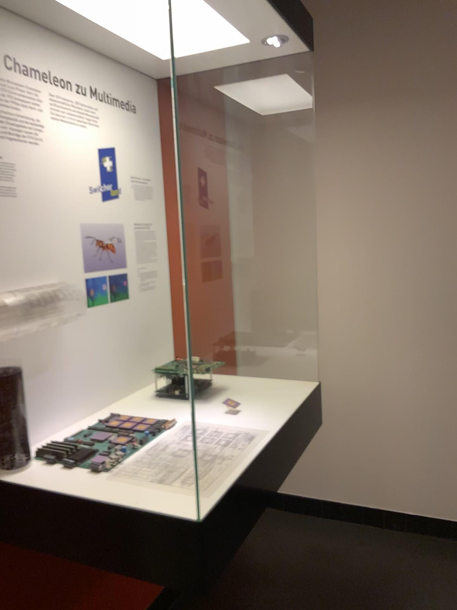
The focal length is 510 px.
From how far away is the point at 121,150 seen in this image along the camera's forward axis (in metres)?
1.65

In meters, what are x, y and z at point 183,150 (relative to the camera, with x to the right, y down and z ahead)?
(-0.18, -0.62, 2.13)

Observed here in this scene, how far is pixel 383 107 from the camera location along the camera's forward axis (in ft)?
7.23

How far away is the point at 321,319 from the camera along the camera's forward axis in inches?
95.8

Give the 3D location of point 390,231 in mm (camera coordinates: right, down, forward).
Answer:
(722, -297, 2264)

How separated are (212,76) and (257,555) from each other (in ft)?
6.56

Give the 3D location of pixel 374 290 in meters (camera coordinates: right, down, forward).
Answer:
(0.67, -0.03, 2.33)

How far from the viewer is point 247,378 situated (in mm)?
1800

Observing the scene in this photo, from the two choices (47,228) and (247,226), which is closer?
(47,228)

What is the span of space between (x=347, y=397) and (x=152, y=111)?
5.06 feet

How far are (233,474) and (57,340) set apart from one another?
617mm

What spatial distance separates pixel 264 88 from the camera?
5.94 ft

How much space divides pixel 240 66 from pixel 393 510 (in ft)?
6.71

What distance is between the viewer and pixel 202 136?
2230 millimetres

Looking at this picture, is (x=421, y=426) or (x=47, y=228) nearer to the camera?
(x=47, y=228)

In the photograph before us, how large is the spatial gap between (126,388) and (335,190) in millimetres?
1302

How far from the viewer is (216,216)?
236 centimetres

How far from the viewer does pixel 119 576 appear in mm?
1810

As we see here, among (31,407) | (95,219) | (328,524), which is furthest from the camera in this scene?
(328,524)

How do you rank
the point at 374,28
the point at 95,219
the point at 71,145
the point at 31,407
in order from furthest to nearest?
1. the point at 374,28
2. the point at 95,219
3. the point at 71,145
4. the point at 31,407

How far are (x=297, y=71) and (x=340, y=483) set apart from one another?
6.13 feet

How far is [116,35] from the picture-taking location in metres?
0.99
